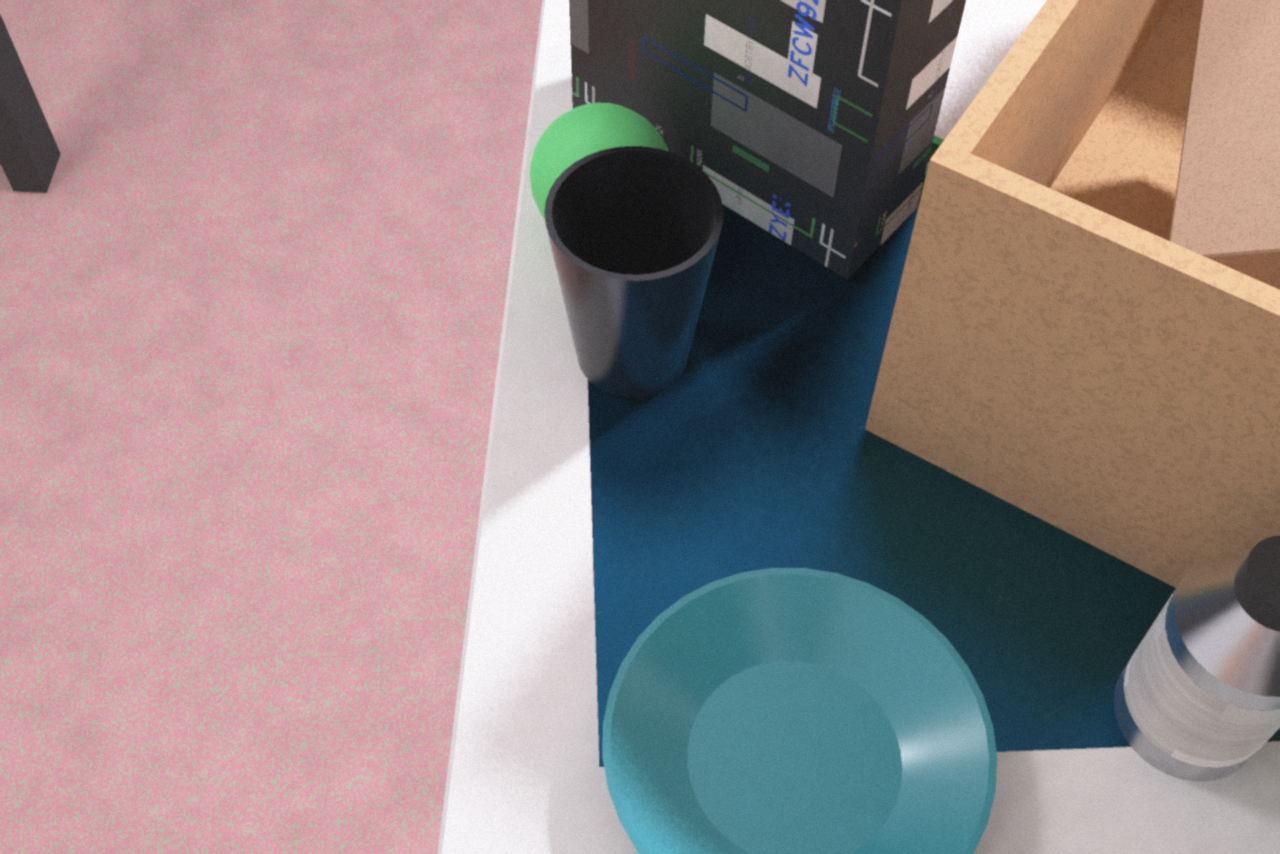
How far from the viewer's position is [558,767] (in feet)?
1.93

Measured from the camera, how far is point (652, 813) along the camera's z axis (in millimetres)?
561

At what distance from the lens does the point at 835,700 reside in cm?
59.9

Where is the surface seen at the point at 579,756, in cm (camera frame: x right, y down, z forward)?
(-2.3, 12.7, 58.9)

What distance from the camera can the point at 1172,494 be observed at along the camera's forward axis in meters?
0.59

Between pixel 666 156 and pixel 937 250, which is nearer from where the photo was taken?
pixel 937 250

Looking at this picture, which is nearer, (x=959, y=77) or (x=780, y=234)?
(x=780, y=234)

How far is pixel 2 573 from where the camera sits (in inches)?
66.61

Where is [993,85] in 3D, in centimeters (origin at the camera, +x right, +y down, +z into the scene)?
(12.9, -12.4, 55.5)

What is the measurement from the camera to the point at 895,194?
709 mm

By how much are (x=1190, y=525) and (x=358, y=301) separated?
1.44m

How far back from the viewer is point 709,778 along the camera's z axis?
58.0 centimetres

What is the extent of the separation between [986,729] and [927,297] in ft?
0.54

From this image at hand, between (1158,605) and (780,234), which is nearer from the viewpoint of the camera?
(1158,605)

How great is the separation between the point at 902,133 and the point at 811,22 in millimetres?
74

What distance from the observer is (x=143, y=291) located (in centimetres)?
191.6

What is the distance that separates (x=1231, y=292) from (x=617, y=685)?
0.26 m
